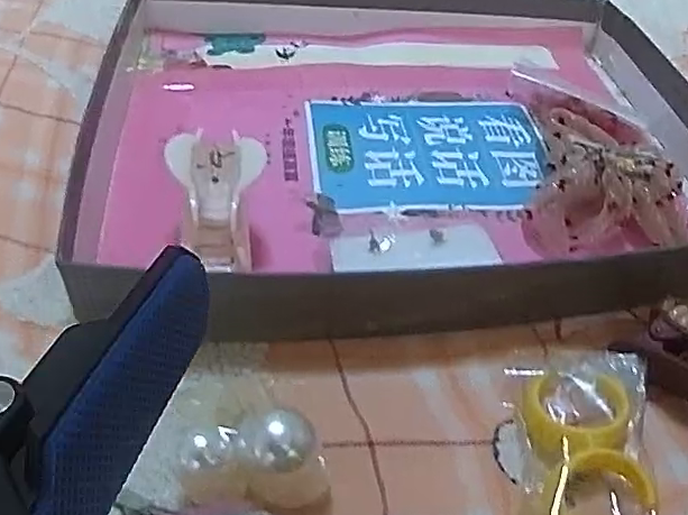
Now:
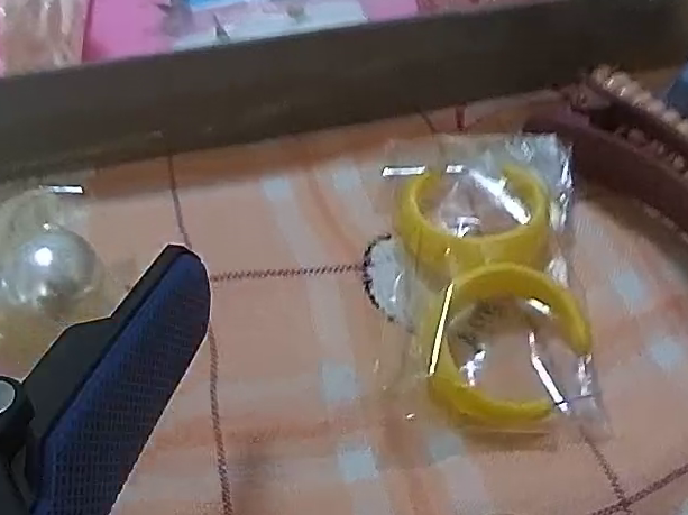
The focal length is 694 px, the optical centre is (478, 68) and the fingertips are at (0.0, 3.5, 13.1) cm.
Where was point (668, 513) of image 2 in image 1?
out of view
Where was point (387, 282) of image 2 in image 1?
[511, 454]
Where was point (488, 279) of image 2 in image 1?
[590, 458]
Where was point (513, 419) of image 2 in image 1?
out of view
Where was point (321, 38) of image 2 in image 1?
[465, 272]
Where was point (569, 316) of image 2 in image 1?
[642, 484]
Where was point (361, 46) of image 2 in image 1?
[494, 278]
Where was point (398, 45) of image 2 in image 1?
[522, 278]
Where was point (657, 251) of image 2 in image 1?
out of view
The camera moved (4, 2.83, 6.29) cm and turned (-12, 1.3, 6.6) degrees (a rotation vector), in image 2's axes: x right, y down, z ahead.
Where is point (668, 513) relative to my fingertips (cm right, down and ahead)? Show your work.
In image 1: out of view, so can't triangulate
Depth ≈ 11.8 cm
Right of the camera ≈ 3.9 cm
Down from the camera ≈ 9.2 cm
From the fingertips = (right, down, depth) − fingertips = (3.9, 9.2, 11.8) − (0.0, 3.5, 13.1) = (3.9, 5.7, -1.3) cm
Between the fingers? no
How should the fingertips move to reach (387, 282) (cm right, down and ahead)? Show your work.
In image 1: (511, 454)
Lens distortion: too large to triangulate
Depth ≈ 16.1 cm
Right of the camera ≈ -2.2 cm
Down from the camera ≈ 5.2 cm
From the fingertips = (right, down, depth) − fingertips = (-2.2, 5.2, 16.1) − (0.0, 3.5, 13.1) = (-2.2, 1.7, 3.0) cm
Between the fingers? no
